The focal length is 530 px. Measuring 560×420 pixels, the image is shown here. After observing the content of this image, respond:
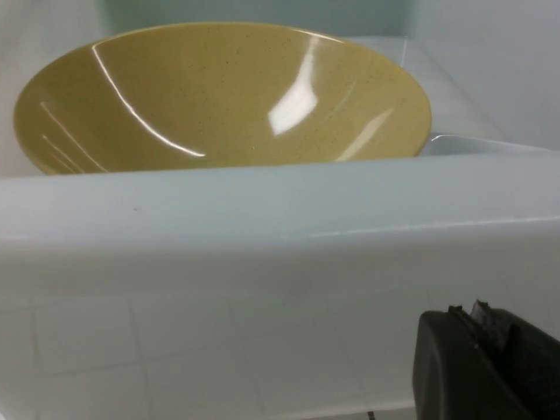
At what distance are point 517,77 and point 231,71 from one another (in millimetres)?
227

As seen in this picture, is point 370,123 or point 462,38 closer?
point 370,123

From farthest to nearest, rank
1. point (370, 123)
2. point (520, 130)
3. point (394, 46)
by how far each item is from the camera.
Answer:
point (394, 46) > point (520, 130) > point (370, 123)

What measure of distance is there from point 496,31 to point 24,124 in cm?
37.8

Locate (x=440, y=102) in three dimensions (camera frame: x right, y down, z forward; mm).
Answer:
(144, -96, 481)

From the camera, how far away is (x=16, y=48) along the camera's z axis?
29.3 centimetres

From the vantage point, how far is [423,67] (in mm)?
544

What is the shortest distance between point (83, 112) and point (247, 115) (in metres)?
0.11

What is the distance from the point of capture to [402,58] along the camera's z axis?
1.844ft

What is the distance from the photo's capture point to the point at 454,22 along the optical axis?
516 millimetres

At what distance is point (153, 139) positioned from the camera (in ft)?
1.15

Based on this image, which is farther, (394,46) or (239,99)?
(394,46)

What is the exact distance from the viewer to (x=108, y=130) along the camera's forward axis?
328mm

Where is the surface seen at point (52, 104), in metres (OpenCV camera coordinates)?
(-0.127, -0.059, 0.293)

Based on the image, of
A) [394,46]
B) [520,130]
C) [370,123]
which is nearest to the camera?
[370,123]

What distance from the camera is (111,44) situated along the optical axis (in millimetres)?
353

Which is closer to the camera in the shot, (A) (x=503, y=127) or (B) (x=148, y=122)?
(B) (x=148, y=122)

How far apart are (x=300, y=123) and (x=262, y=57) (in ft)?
0.19

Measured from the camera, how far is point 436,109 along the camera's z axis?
47.0 cm

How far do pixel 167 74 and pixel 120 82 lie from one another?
35 millimetres

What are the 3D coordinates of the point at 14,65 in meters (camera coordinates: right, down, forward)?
(-0.146, -0.080, 0.289)

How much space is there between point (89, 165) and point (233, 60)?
0.465ft

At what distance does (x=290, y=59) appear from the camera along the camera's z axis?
0.38 meters
